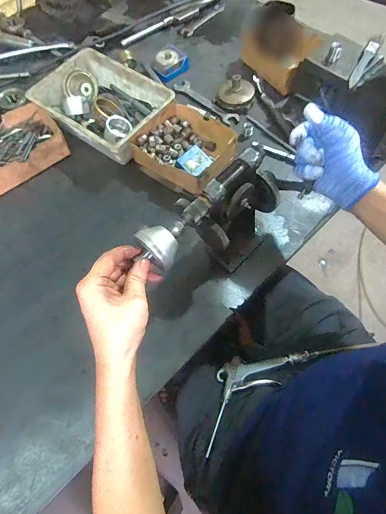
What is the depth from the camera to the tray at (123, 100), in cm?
63.5
